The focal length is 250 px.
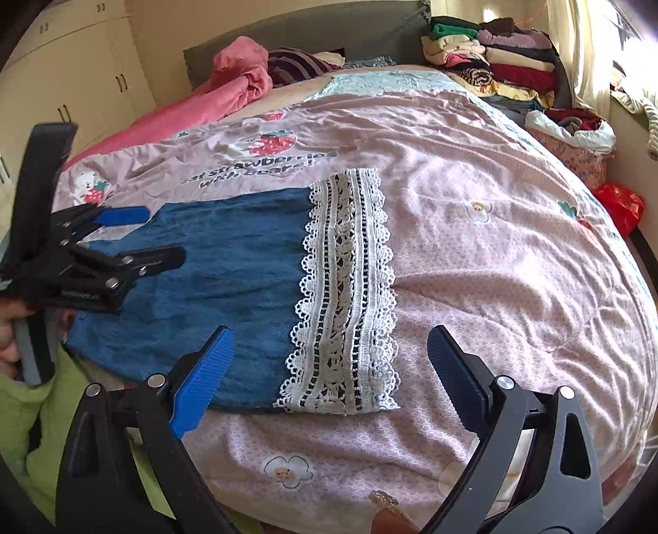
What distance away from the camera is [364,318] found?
143mm

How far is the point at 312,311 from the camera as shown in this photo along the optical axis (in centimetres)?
16.8

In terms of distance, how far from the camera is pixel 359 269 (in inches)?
6.72

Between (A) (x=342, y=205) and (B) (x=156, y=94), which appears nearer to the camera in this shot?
(A) (x=342, y=205)

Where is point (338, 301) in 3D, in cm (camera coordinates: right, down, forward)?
(0.7, 2.7, 17.0)

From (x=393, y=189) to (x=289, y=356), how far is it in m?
0.181

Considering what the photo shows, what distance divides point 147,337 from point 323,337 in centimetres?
16.0

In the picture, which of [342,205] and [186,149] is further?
[186,149]

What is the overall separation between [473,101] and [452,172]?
389 mm

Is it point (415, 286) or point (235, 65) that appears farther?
point (235, 65)

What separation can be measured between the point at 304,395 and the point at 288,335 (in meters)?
0.044

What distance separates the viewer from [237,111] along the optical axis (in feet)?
2.880

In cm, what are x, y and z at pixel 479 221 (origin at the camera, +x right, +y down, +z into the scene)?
(13.3, -3.6, 19.4)

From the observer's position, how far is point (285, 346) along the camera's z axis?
157 mm

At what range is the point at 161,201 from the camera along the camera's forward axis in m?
0.359

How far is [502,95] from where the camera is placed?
3.233 ft

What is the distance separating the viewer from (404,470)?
0.102 metres

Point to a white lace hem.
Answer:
(345, 296)
